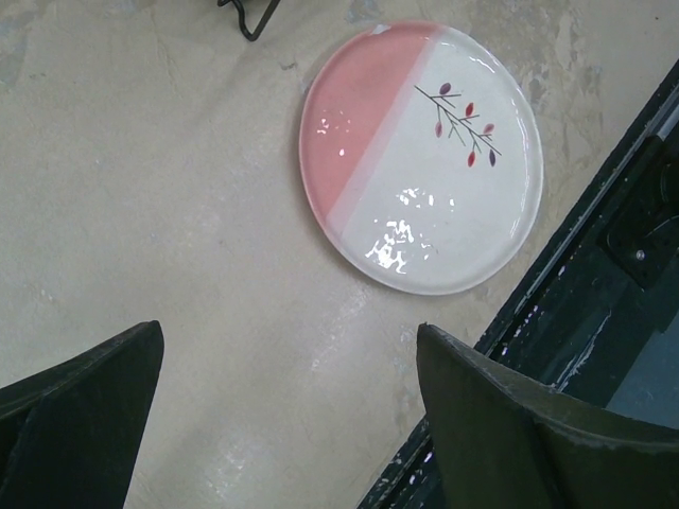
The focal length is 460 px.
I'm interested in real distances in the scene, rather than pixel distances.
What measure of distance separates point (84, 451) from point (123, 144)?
0.241 metres

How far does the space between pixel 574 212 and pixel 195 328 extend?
0.339 m

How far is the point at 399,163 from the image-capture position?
1.156 ft

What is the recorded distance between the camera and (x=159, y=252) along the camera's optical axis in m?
0.294

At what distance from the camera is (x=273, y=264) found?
12.64 inches

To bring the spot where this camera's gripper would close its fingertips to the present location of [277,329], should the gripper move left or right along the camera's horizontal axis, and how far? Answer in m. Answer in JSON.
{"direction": "left", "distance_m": 0.027}

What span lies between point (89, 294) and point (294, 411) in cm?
15.9

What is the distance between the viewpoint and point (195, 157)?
30.5 cm

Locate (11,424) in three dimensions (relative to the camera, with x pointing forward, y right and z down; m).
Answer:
(0.070, -0.053, 0.028)

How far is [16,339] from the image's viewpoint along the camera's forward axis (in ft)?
0.862

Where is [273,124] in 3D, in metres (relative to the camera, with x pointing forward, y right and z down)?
(0.325, -0.048, -0.093)

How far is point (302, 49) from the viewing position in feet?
1.097

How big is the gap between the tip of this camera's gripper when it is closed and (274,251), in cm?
17.9

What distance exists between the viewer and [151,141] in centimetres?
29.4

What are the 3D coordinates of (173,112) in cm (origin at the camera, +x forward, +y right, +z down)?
(30.0, -11.2, -9.5)

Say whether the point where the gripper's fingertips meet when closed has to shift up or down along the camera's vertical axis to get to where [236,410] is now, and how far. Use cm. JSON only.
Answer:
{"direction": "down", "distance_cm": 8.2}

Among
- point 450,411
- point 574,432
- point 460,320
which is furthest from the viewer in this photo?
point 460,320

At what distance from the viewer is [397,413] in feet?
1.155

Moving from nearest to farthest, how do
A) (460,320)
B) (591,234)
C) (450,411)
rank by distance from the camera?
(450,411)
(460,320)
(591,234)

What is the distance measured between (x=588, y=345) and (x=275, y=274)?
284 millimetres

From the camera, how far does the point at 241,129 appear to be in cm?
31.6

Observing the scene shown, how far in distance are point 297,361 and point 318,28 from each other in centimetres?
24.5

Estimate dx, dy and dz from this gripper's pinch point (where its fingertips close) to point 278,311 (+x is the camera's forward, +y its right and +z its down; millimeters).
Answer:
(174, -27, 15)

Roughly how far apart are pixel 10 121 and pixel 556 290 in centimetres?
42.8

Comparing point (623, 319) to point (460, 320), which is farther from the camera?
point (623, 319)

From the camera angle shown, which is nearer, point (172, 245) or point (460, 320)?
point (172, 245)

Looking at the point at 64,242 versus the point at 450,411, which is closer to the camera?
the point at 450,411
